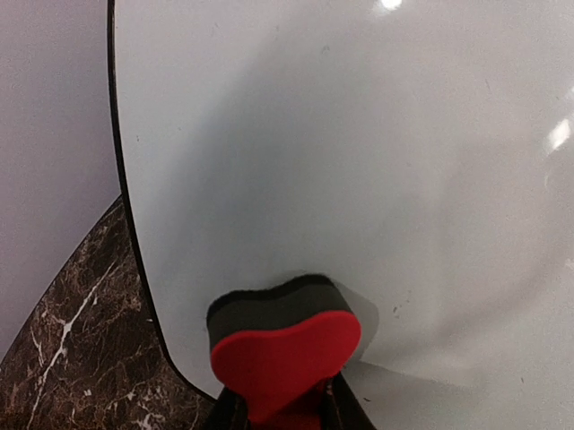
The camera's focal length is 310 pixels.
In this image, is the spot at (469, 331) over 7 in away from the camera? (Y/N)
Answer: N
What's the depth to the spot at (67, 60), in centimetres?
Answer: Roughly 24.3 cm.
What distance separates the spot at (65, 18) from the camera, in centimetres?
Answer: The spot at (65, 18) sits about 21.6 cm away.
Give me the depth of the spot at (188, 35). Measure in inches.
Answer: It's 3.5 in away.
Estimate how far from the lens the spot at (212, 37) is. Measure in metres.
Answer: The spot at (212, 37) sits about 0.086 m away.
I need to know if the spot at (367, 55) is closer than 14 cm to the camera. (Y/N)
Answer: Y
